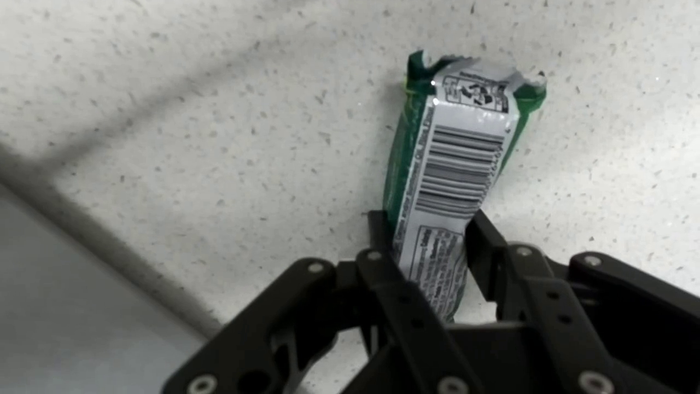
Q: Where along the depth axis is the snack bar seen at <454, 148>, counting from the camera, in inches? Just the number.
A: 5.1
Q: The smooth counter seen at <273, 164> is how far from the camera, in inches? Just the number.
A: 6.4
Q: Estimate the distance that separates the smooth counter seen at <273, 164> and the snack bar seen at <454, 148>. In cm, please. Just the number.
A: 7.3
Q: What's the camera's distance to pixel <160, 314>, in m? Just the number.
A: 0.188
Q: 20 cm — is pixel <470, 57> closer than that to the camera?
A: Yes.
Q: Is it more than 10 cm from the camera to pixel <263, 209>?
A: Yes.
